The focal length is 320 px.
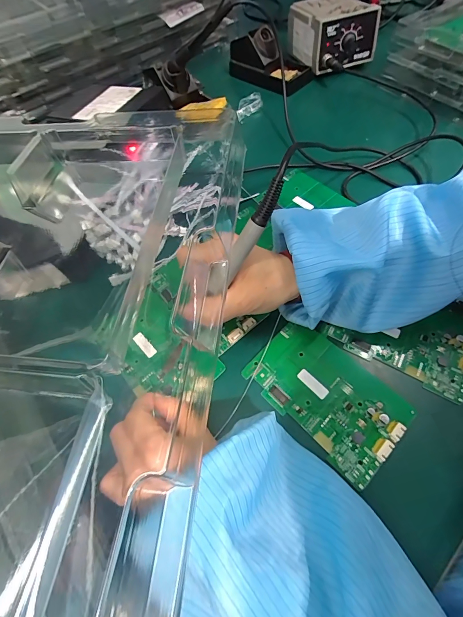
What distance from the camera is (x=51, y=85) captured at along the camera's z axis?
53.4 centimetres

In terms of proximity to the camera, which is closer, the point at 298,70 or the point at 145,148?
the point at 145,148

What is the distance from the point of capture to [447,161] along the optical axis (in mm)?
410

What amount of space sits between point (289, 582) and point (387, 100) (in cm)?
66.6

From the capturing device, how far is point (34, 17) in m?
0.463

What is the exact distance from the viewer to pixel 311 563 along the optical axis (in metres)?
0.219

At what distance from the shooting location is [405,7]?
653mm

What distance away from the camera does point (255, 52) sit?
529 mm

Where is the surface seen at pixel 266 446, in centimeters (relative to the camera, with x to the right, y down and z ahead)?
(2.6, 9.5, 23.5)

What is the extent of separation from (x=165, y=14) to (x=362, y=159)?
48.2 centimetres

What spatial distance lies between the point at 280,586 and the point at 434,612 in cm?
8.6

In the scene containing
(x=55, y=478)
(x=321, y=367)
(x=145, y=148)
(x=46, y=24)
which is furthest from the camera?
(x=46, y=24)

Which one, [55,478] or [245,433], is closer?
[55,478]

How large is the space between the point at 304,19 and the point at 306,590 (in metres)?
0.753

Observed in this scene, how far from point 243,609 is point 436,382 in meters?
0.222

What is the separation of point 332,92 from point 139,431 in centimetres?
65.4

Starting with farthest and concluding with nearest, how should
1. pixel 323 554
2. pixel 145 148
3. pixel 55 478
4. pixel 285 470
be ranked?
pixel 145 148, pixel 285 470, pixel 323 554, pixel 55 478

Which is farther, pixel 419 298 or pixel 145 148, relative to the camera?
pixel 145 148

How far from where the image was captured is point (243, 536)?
0.662ft

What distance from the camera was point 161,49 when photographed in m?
0.596

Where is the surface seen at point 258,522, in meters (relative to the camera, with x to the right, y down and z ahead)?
(0.018, 0.132, 0.216)

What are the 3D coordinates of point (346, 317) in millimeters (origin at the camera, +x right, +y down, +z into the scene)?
(110, 6, 298)

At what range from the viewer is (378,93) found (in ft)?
1.759
